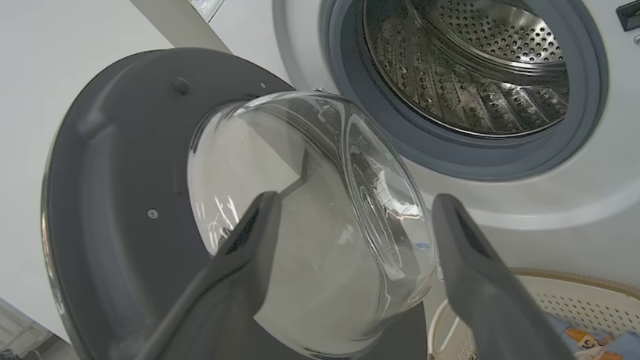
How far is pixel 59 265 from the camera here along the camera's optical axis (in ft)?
0.75

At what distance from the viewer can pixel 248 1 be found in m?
0.48

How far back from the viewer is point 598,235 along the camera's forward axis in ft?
1.47

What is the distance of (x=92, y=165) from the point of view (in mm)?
249

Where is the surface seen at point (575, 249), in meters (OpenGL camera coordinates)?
(0.335, -0.092, -0.493)

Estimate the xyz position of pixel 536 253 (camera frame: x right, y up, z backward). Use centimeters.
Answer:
(31.2, -10.6, -54.9)

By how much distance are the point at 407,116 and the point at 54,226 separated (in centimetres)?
45.9

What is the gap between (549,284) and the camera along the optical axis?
0.55 metres

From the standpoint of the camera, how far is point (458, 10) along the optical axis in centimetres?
65.3

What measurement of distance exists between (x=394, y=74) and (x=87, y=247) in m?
0.48

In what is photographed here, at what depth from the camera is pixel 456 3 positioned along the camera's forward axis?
645 millimetres

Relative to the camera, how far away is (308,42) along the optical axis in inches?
19.89

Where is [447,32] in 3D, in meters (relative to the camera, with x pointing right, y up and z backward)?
(0.243, 0.280, -0.697)

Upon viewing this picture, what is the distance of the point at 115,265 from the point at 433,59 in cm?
63.2

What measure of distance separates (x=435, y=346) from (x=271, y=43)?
1.635 ft

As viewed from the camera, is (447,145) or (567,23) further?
(447,145)

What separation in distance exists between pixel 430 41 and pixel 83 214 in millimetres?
657

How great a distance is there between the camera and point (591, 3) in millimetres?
274

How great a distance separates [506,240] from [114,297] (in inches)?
20.30
